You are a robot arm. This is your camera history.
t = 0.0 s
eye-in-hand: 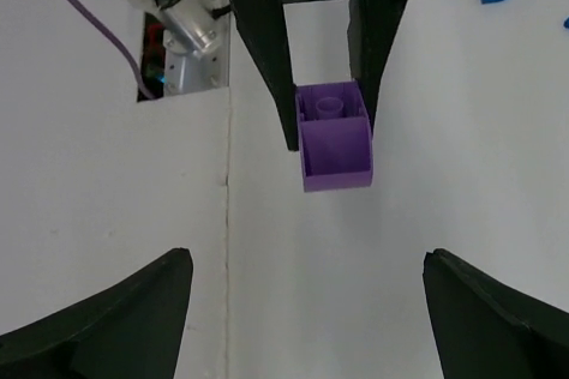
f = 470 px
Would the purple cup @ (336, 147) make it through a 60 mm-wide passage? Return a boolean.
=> True
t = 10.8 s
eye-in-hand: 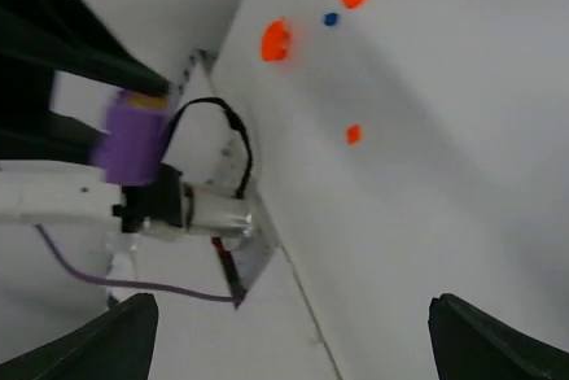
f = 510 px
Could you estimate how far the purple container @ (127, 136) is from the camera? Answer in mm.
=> In this image, the depth of the purple container @ (127, 136) is roughly 198 mm.
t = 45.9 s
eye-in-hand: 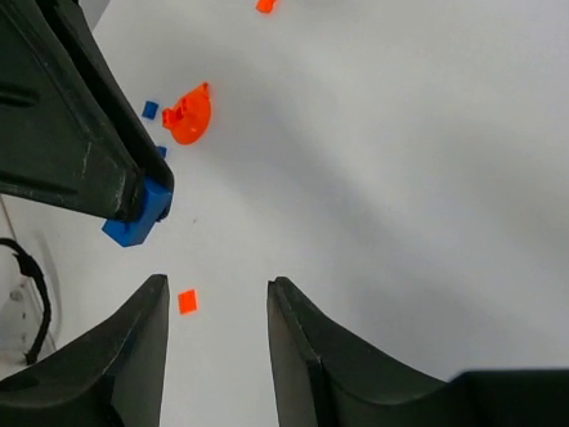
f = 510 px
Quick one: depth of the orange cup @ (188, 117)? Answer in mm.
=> The orange cup @ (188, 117) sits 421 mm from the camera.
